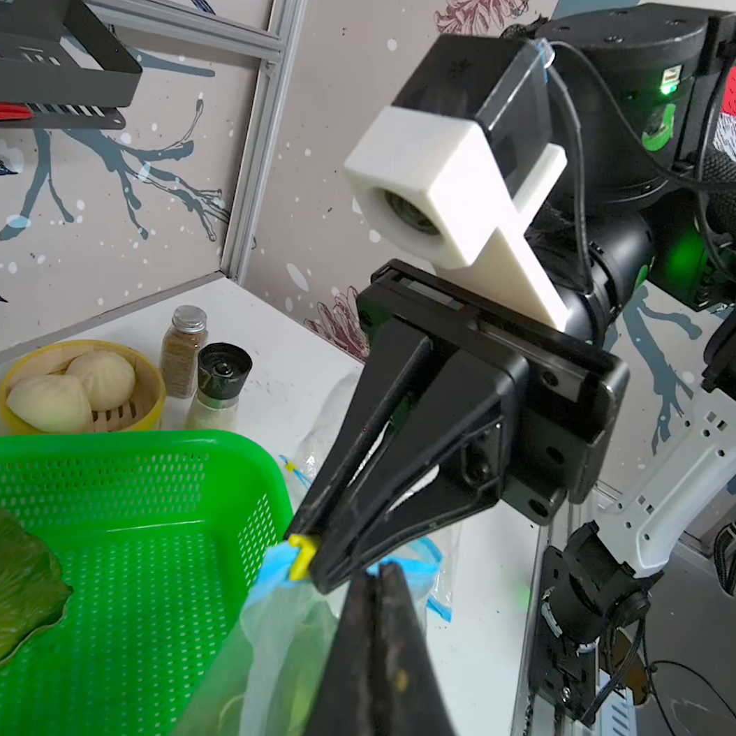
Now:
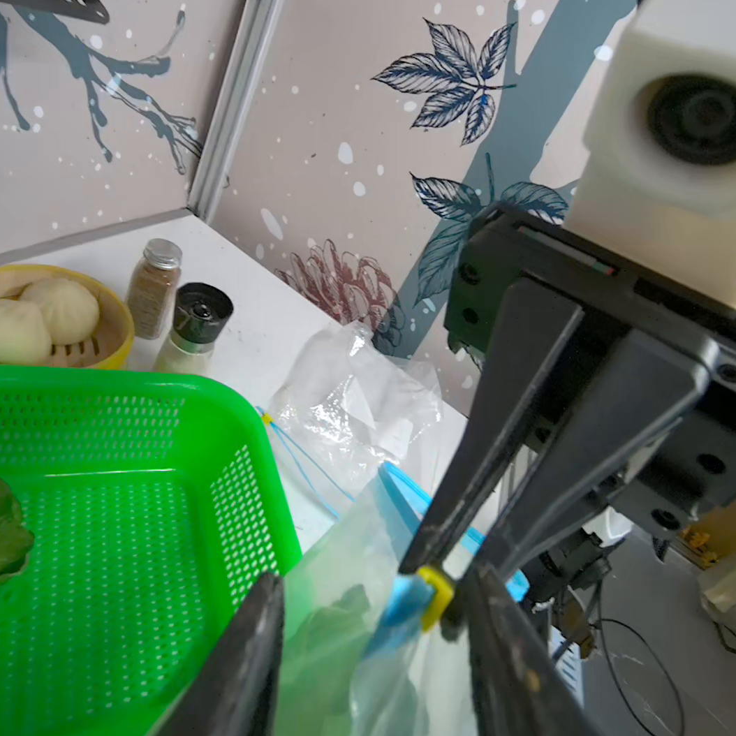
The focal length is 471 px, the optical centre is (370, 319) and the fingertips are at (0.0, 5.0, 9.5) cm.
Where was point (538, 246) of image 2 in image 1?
[409, 293]
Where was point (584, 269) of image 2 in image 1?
[439, 307]
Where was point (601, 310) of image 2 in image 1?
[441, 337]
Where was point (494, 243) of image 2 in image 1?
[378, 293]
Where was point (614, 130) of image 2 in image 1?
[377, 218]
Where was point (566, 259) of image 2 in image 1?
[428, 301]
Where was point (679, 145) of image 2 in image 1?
[414, 224]
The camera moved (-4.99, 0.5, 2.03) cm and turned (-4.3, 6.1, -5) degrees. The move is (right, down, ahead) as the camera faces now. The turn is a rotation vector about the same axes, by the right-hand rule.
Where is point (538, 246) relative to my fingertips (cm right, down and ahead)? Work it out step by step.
Same point in image 1: (409, 293)
Lens distortion: small
Corrected for the turn = (409, 293) rotated by (4.3, -6.1, 5) degrees = (363, 259)
Parallax in x = 363 − 538 = -175 px
Pixels from centre = 363 − 370 = -7 px
Depth = (focal length × move right − pixels from centre × move ahead) / parallax = (471 × (-4.99) − (-7) × 2.03) / (-175) = (-2350.29 − (-14.21)) / (-175) = -2336.08 / (-175) = 13.3 cm
Right of the camera ≈ 4.8 cm
Down from the camera ≈ -1.9 cm
From the fingertips = (right, down, depth) − fingertips = (4.8, -1.9, 13.3) − (0.0, 5.0, 9.5) = (4.8, -6.9, 3.8) cm
Would closing now pinch that exact spot? no
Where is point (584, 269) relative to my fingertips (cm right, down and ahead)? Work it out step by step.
Same point in image 1: (439, 307)
Lens distortion: small
Corrected for the turn = (439, 307) rotated by (4.3, -6.1, 5) degrees = (391, 276)
Parallax in x = 391 − 584 = -193 px
Pixels from centre = 391 − 370 = 21 px
Depth = (focal length × move right − pixels from centre × move ahead) / parallax = (471 × (-4.99) − 21 × 2.03) / (-193) = (-2350.29 − 42.63) / (-193) = -2392.92 / (-193) = 12.4 cm
Right of the camera = (x − centre x) × depth / focal length = (584 − 370) × 12.4 / 471 = 5.6 cm
Down from the camera = (y − centre y) × depth / focal length = (269 − 319) × 12.4 / 471 = -1.3 cm
From the fingertips = (right, down, depth) − fingertips = (5.6, -1.3, 12.4) − (0.0, 5.0, 9.5) = (5.6, -6.3, 2.9) cm
Would closing now pinch that exact spot? no
